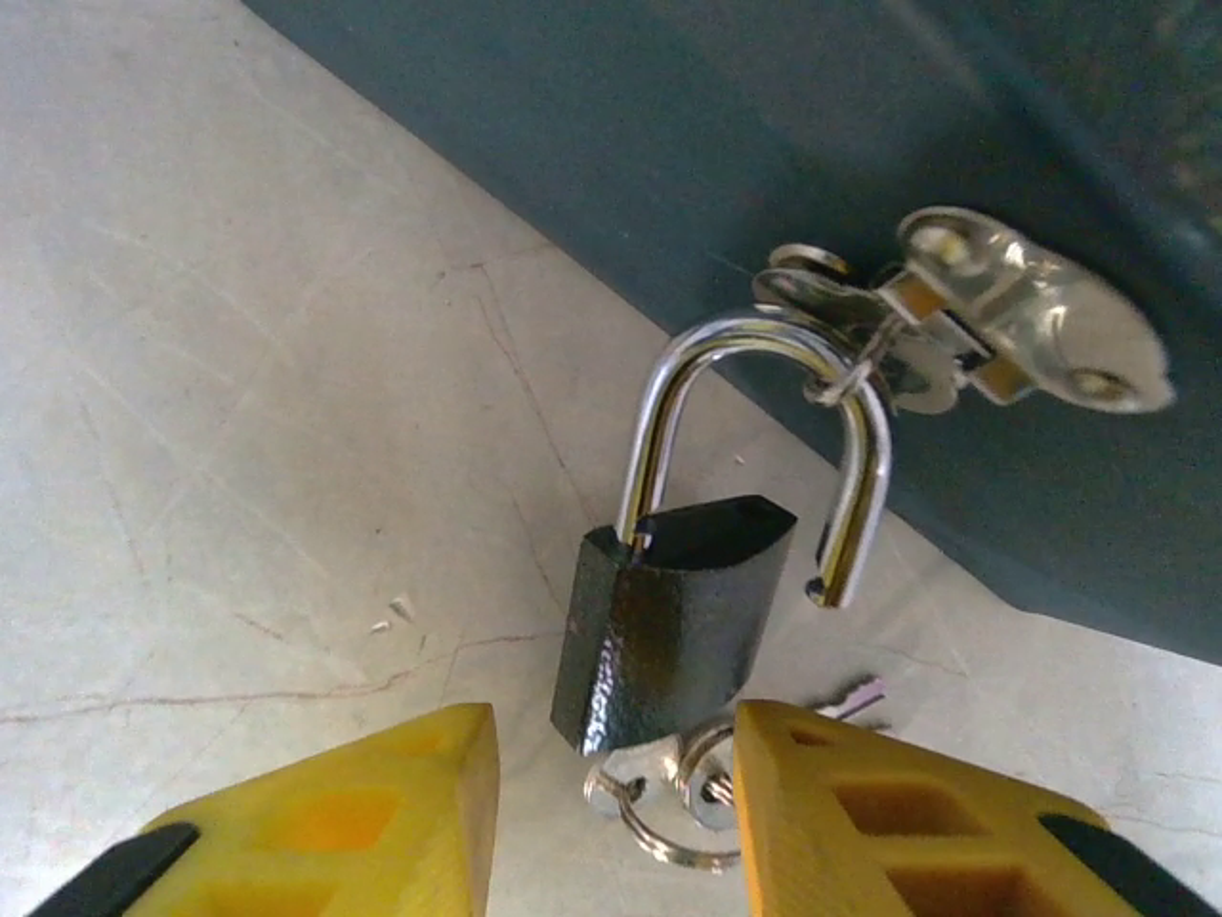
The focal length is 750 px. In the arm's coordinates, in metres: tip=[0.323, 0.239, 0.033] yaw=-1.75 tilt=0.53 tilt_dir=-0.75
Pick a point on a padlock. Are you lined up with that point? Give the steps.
Padlock: at (676, 583)
Going straight down, the gripper lands at: (610, 739)
Error right in the picture ≈ 0.005 m
Error up in the picture ≈ 0.020 m
Picture right, in the arm's axes = (cos(yaw), sin(yaw)) = (cos(-1.75), sin(-1.75)) = (-0.178, -0.984)
Picture up, in the arm's axes = (-sin(yaw), cos(yaw)) = (0.984, -0.178)
Move = error right × picture right + error up × picture up = 0.005 × (-0.178, -0.984) + 0.020 × (0.984, -0.178) = (0.019, -0.008) m
Goal = tip + move = (0.323, 0.239) + (0.019, -0.008) = (0.342, 0.231) m
Length of the move = √(0.019² + (-0.008)²) = 0.021 m
Lined up (within 0.02 m)? 0.021 ≥ 0.02, so no
